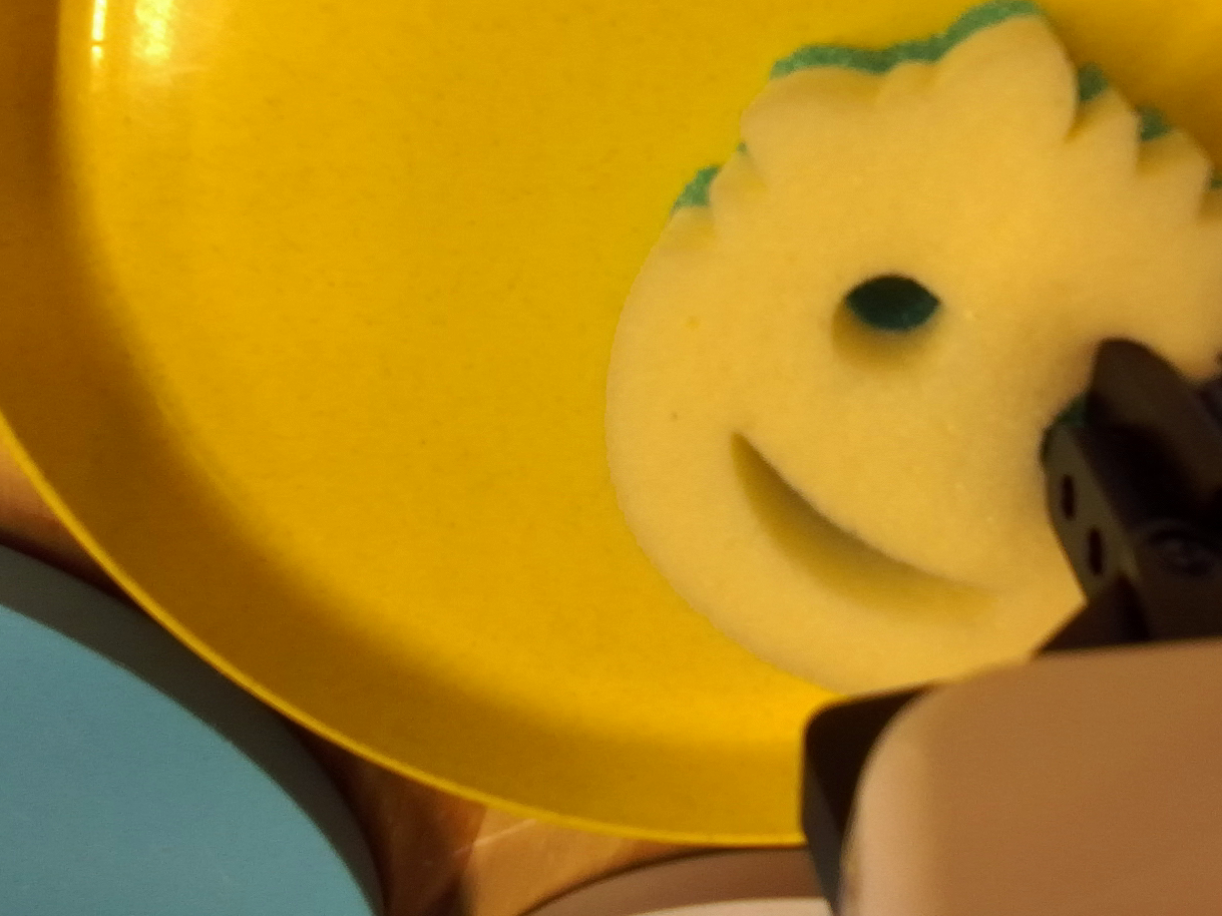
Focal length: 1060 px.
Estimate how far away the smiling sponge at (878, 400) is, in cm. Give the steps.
Real span ≈ 9.6 cm
Edges: (717, 626), (1106, 84)
Span in the image = √((1106 - 717)² + (626 - 84)²) = 667 px
Depth = focal length · real span / span in the image = 1060 · 9.6 / 667 = 15.3 cm
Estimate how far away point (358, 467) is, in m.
0.210
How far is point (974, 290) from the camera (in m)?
0.143
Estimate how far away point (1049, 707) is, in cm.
7.4
